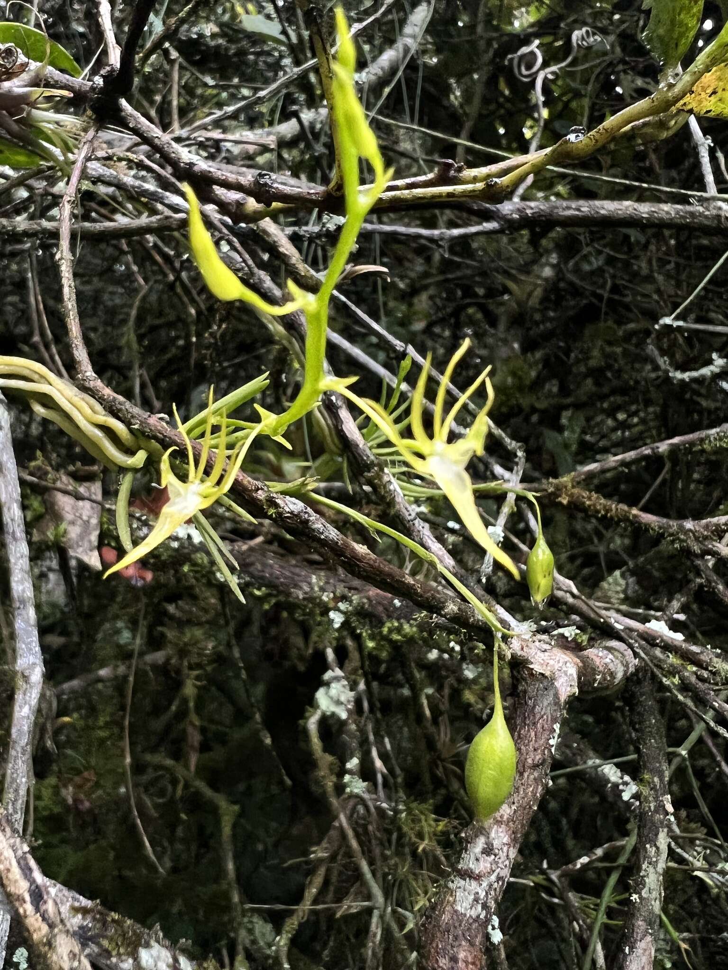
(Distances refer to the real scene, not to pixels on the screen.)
Q: distance between the spot at pixel (713, 673) and the spot at pixel (38, 144)? Use a full sentence.

The distance from the spot at pixel (713, 673) to the spot at pixel (38, 144) is 22.8cm.

What depth would a depth sensor at the camera report for the spot at pixel (38, 144)? Use a full sentence.

The distance between the lens and the spot at pixel (38, 144) is 23.0cm.

The small green seed capsule at pixel (490, 762) and the spot at pixel (59, 133): which one is nearer to the camera? Use a full sentence.

Of the small green seed capsule at pixel (490, 762) and the spot at pixel (59, 133), the camera is closer to the small green seed capsule at pixel (490, 762).

